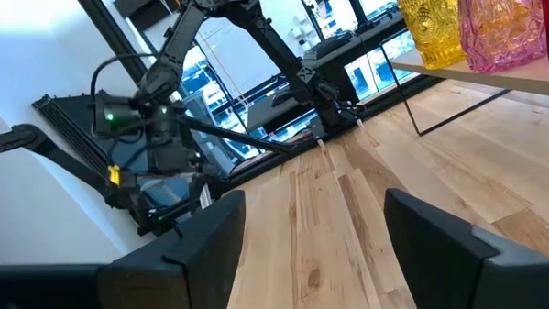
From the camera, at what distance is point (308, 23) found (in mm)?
3225

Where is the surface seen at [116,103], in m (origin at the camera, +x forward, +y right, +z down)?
(0.500, -0.260, -0.085)

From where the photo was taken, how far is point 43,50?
3212 mm

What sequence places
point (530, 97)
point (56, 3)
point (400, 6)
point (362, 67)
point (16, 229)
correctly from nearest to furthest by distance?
point (400, 6), point (530, 97), point (362, 67), point (16, 229), point (56, 3)

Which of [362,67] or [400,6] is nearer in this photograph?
[400,6]

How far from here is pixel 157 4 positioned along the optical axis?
11.704ft

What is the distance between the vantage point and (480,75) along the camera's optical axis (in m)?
0.248

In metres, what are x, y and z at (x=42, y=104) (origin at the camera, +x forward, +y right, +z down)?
(2.858, -2.170, -0.473)

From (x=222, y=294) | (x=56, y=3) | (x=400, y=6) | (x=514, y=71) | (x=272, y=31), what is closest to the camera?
(x=222, y=294)

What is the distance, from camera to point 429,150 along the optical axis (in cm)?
46.5

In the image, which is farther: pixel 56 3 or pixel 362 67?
pixel 56 3

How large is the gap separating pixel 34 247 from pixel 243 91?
8.243 feet

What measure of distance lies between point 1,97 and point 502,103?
3.486 m

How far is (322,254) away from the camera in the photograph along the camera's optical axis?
38.9cm

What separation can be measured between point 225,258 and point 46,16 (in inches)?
172.48

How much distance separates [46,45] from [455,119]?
406.0 cm

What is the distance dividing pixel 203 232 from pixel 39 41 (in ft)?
13.693

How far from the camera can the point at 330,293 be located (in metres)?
0.325

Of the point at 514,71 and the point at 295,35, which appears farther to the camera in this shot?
the point at 295,35

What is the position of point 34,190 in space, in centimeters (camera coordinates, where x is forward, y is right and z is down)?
(266.3, -208.4, 31.0)

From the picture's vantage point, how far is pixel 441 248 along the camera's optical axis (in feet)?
0.232

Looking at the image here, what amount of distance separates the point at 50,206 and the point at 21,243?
16.66 inches

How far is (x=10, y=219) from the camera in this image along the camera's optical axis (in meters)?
2.684
